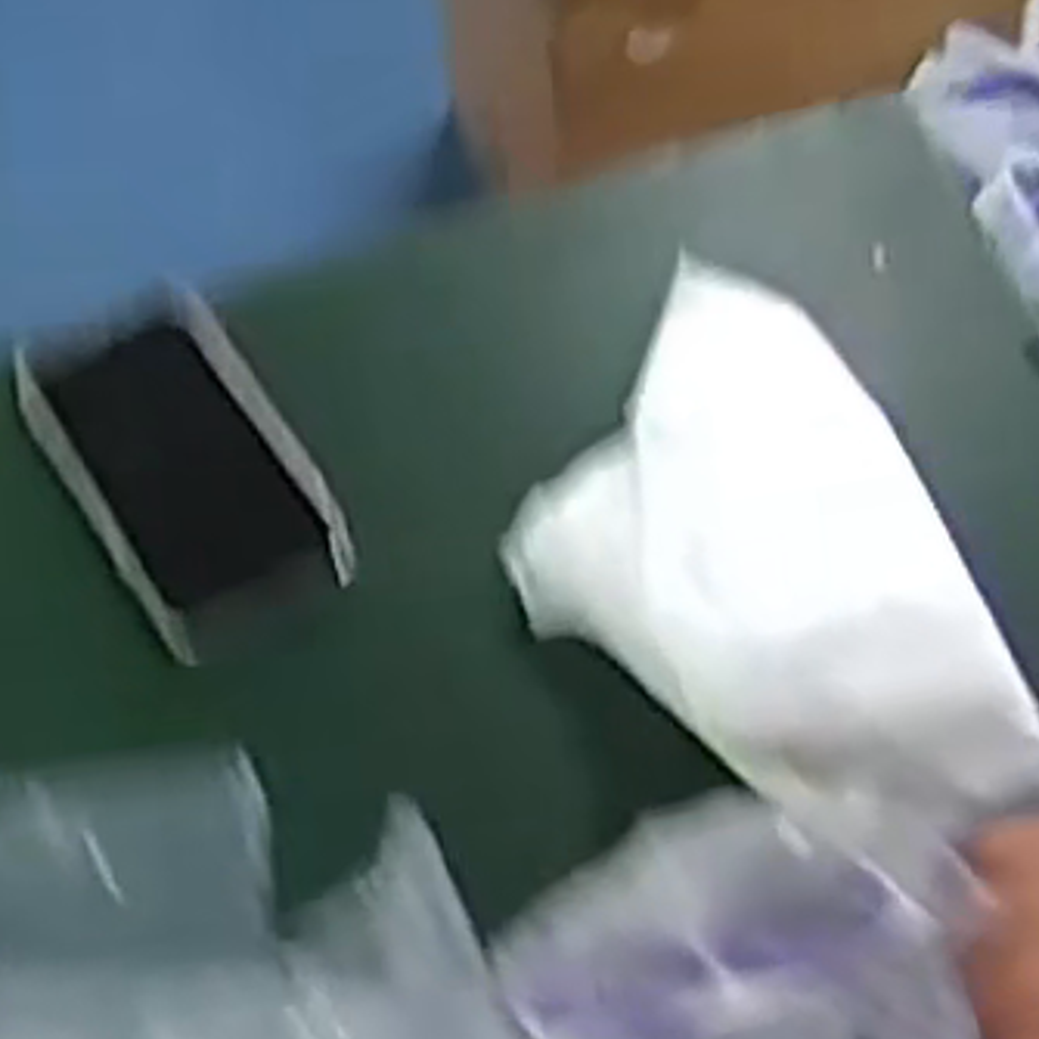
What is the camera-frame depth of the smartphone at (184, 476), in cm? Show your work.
Edge pixels: (95, 326), (280, 619)
True size across the view ~ 14.0 cm
Apparent size = sqrt((280 - 95)**2 + (619 - 326)**2) = 347 px
Focal length ~ 1840 px
Distance from the camera = focal length * true size / apparent size = 1840 * 14.0 / 347 = 74.2 cm
